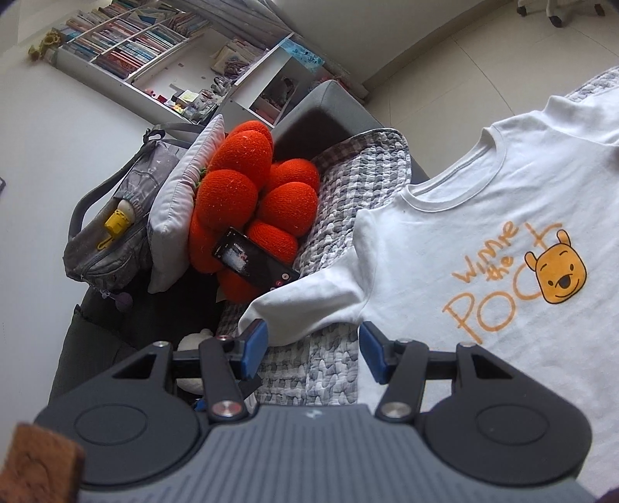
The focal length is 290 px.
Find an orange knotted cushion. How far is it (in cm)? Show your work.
Location: (291, 205)
Edges: (279, 228), (301, 182)
Apparent size = sqrt((301 - 279)**2 + (228 - 182)**2) = 51 px
Physical size ~ 10.5 cm
Depth = focal length * physical size / apparent size = 290 * 10.5 / 51 = 59.7 cm
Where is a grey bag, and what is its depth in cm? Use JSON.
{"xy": [108, 267], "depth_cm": 56.0}
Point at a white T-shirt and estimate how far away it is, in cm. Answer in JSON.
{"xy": [499, 254], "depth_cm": 22.3}
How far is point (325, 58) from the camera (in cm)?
160.4
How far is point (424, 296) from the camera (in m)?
0.274
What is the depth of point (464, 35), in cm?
118.8
